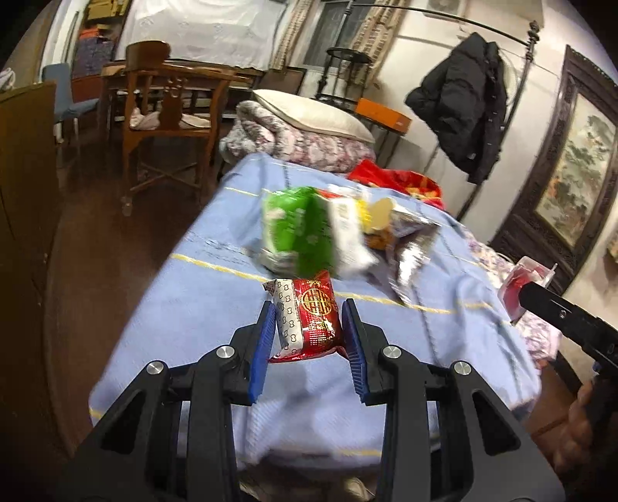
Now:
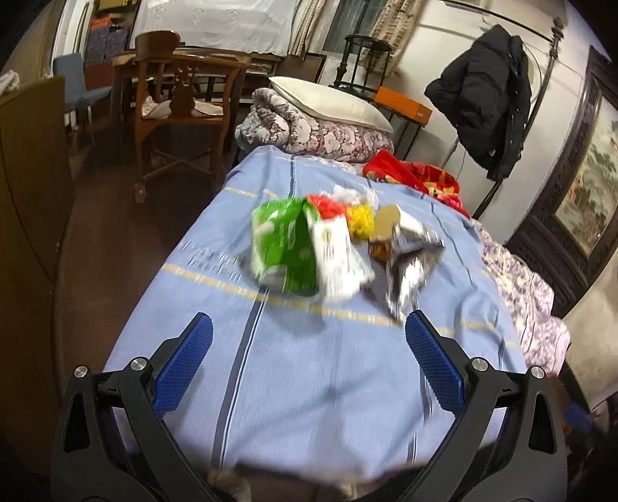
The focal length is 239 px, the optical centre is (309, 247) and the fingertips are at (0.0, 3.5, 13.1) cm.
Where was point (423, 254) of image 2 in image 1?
[418, 238]
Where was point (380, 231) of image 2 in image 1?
[376, 222]
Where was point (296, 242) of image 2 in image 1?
[306, 228]
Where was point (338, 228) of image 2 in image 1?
[351, 205]
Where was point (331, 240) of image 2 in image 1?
[346, 214]
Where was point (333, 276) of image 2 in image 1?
[347, 250]
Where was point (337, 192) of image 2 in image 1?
[334, 189]
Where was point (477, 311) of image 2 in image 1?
[472, 293]
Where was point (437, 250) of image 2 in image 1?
[432, 232]
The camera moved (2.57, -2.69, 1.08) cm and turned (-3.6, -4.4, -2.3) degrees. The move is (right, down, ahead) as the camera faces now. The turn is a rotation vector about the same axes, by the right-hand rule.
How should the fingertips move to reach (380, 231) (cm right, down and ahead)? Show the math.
Same point in image 1: (376, 222)
Lens distortion: small
Corrected for the turn = (376, 222) rotated by (3.6, 4.4, 2.3) degrees = (398, 209)
Shift in y = 209 − 231 = -22 px
Pixels from centre = 209 − 247 = -38 px
Depth = (focal length × move down − pixels from centre × move ahead) / shift = (239 × (-2.69) − (-38) × 1.08) / (-22) = (-642.91 − (-41.04)) / (-22) = -601.87 / (-22) = 27.4 cm
Right of the camera ≈ 8.4 cm
Down from the camera ≈ -1.9 cm
From the fingertips = (right, down, depth) − fingertips = (8.4, -1.9, 27.4) − (0.0, 3.5, 13.1) = (8.4, -5.4, 14.3) cm
Would closing now pinch that exact spot? no
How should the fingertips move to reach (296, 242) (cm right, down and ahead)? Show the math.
Same point in image 1: (306, 228)
Lens distortion: small
Corrected for the turn = (306, 228) rotated by (3.6, 4.4, 2.3) degrees = (325, 213)
Shift in x = 325 − 296 = 29 px
Pixels from centre = 325 − 309 = 16 px
Depth = (focal length × move right − pixels from centre × move ahead) / shift = (239 × 2.57 − 16 × 1.08) / 29 = (614.23 − 17.28) / 29 = 596.95 / 29 = 20.6 cm
Right of the camera = (x − centre x) × depth / focal length = (296 − 309) × 20.6 / 239 = -1.1 cm
Down from the camera = (y − centre y) × depth / focal length = (242 − 247) × 20.6 / 239 = -0.4 cm
From the fingertips = (right, down, depth) − fingertips = (-1.1, -0.4, 20.6) − (0.0, 3.5, 13.1) = (-1.1, -3.9, 7.5) cm
Would closing now pinch that exact spot? no
